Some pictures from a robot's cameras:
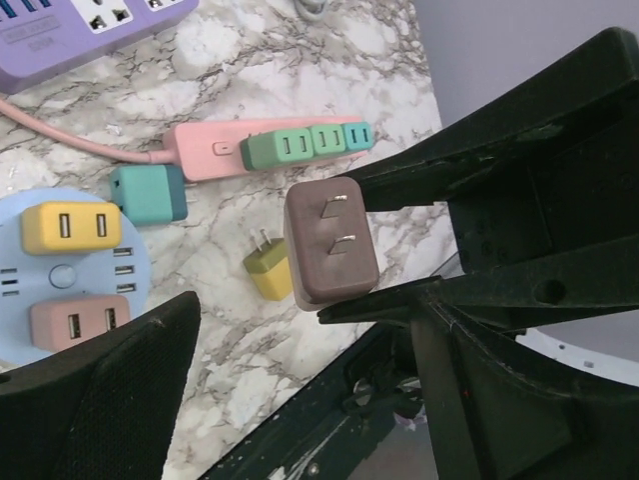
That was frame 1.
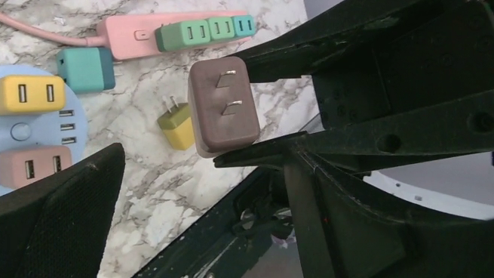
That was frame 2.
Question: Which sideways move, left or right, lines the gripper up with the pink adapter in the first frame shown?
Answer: Left

